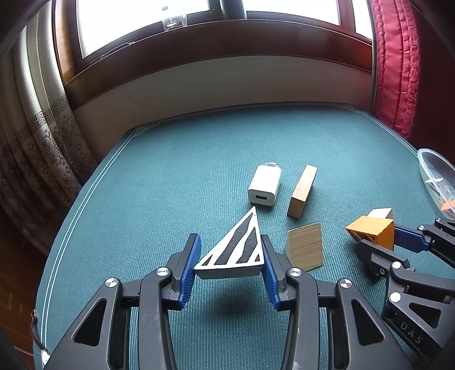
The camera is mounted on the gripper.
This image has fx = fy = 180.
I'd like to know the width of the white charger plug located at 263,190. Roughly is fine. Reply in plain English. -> The breadth of the white charger plug located at 263,190 is about 3 cm.
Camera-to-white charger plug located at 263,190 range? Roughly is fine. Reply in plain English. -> The distance between the lens and the white charger plug located at 263,190 is 17 cm.
